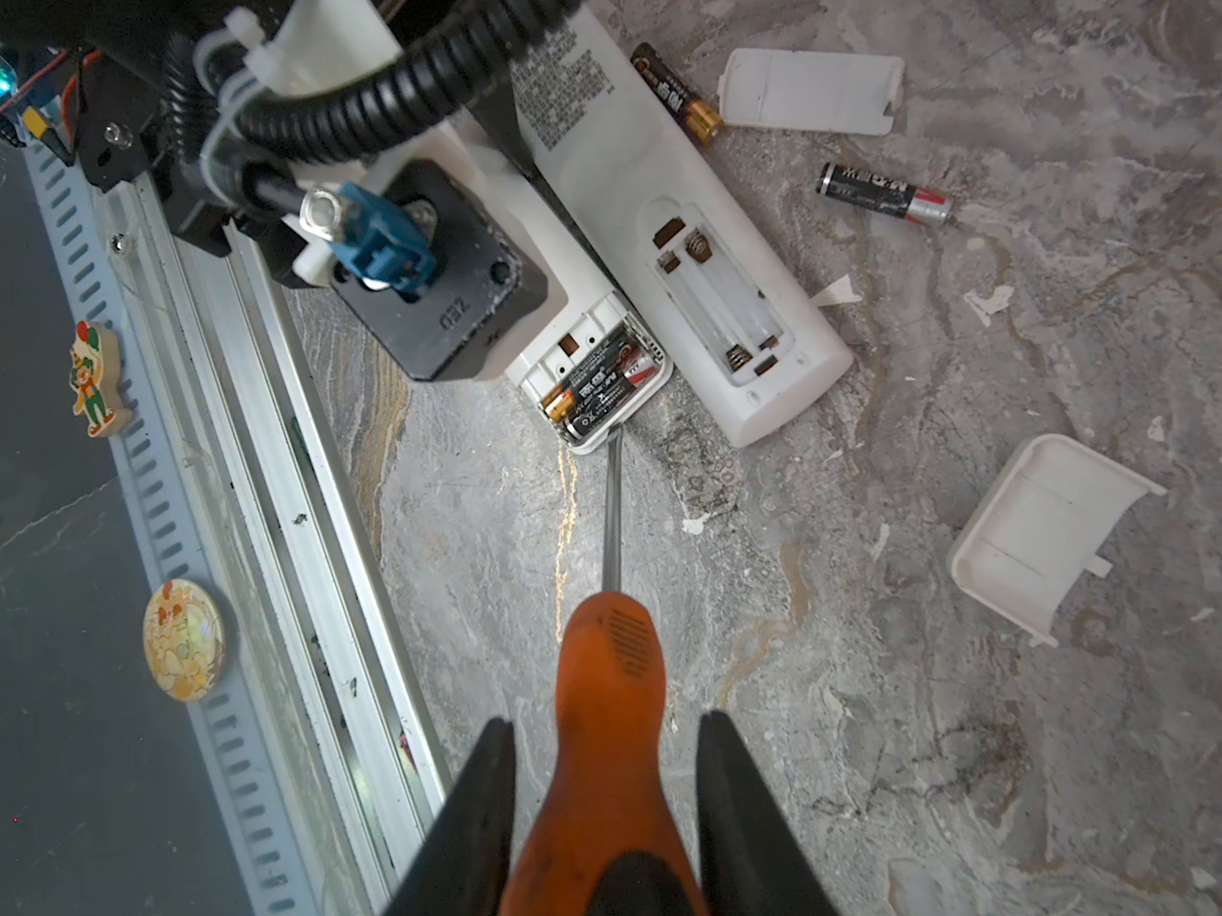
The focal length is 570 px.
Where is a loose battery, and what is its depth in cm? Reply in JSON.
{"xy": [675, 92], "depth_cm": 20.8}
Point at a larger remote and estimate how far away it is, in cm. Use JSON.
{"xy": [640, 191], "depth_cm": 20.3}
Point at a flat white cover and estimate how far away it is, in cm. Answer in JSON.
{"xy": [810, 92], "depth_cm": 20.2}
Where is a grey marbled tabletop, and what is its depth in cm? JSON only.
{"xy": [1139, 762], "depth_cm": 17.9}
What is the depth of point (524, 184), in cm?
22.0
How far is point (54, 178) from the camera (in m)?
0.317
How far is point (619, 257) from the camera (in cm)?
20.7
